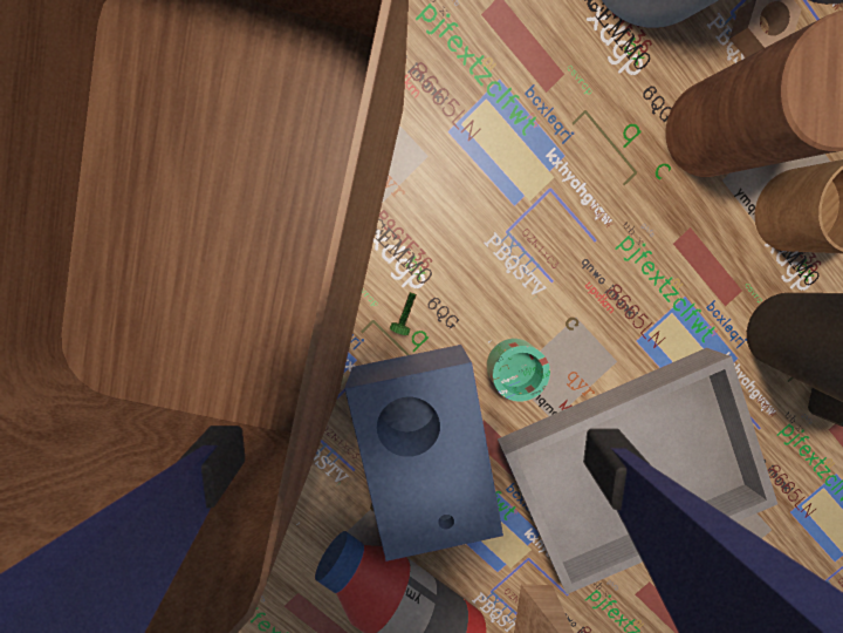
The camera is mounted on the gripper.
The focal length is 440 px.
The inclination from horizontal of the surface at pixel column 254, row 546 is 90 degrees.
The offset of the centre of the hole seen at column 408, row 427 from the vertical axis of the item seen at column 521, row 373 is 7 cm.
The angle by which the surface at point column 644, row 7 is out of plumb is 6 degrees.
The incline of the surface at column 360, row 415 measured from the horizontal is 0 degrees.
